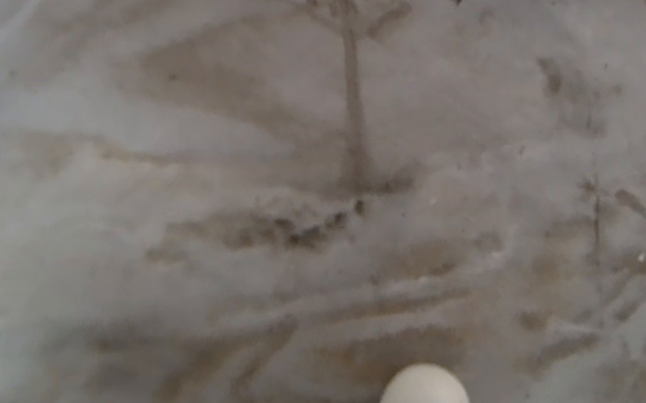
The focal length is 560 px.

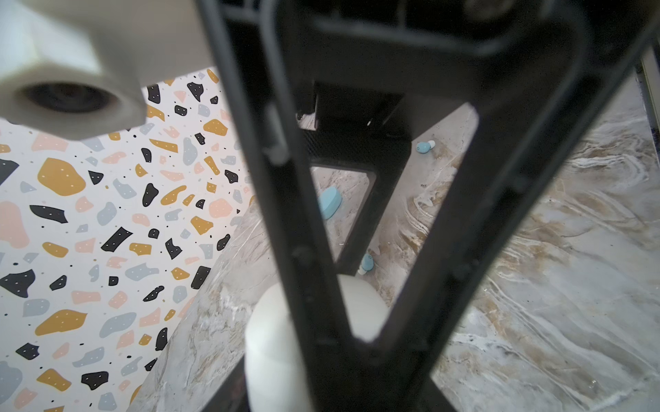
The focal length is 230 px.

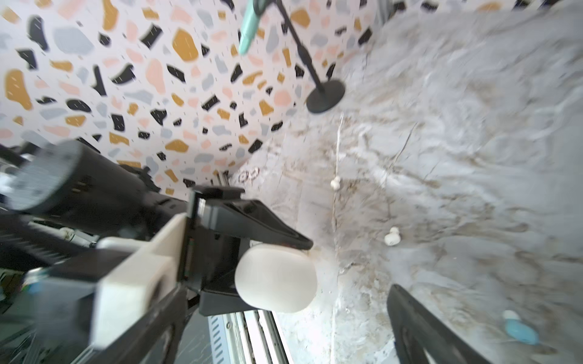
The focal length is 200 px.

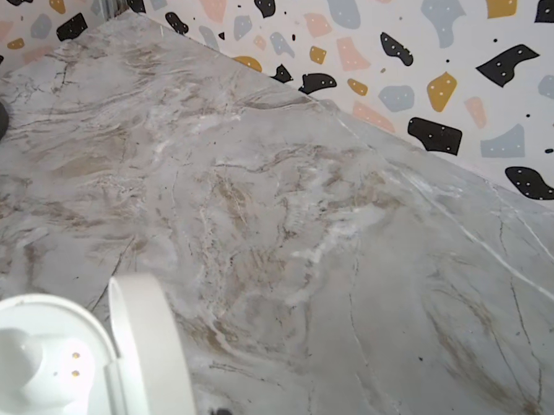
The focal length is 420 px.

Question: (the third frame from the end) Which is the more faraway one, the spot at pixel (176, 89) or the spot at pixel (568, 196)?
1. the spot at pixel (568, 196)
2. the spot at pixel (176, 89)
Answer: 2.

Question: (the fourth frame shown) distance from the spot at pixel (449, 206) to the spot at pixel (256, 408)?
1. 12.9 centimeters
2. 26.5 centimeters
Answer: 2.

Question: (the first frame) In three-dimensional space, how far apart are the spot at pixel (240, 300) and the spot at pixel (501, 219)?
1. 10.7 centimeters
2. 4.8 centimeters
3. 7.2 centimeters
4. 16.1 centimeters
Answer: 2.

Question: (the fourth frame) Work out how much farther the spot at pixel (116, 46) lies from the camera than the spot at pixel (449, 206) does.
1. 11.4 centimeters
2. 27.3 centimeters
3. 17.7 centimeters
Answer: 1.

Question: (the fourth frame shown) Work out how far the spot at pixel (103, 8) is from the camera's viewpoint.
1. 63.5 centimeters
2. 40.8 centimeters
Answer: 1.

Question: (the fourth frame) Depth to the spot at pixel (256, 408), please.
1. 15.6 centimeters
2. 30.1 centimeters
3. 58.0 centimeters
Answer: 2.

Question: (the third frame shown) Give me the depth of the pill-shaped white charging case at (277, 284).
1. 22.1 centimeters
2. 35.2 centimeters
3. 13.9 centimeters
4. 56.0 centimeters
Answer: 3.

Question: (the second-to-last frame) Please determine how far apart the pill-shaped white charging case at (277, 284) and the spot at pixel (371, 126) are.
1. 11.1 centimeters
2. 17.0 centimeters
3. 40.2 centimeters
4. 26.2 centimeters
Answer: 3.

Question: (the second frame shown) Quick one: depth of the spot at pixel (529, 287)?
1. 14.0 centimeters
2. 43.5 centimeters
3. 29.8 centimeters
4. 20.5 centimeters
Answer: 4.

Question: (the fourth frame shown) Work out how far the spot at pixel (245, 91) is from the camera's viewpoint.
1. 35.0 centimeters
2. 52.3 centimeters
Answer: 2.

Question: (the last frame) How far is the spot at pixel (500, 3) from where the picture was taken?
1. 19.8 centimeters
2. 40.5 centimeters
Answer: 2.

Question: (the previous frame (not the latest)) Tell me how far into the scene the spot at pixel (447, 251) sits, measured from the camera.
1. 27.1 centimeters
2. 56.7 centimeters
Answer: 1.

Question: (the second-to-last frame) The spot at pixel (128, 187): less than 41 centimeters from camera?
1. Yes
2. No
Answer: 1.

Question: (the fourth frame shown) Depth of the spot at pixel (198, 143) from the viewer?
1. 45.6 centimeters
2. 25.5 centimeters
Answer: 1.

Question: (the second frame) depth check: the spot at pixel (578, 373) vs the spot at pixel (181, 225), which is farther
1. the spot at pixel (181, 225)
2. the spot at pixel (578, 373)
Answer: 1.

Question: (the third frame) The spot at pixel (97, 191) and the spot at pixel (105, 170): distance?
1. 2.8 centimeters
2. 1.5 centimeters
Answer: 2.

